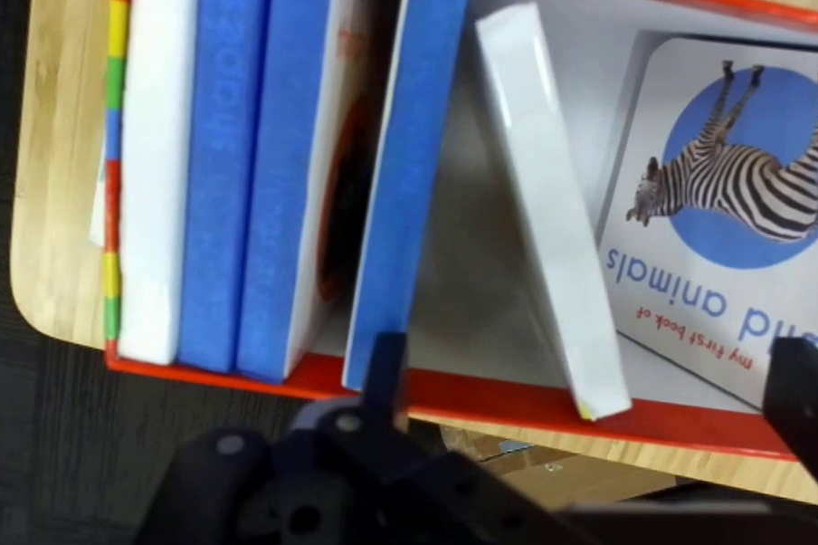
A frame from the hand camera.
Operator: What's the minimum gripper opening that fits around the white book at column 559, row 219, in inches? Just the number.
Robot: 0.6
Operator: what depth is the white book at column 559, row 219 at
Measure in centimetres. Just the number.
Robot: 15.0
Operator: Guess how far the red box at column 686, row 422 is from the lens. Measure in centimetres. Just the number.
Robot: 18.0
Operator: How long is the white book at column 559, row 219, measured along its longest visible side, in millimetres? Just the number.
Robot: 99
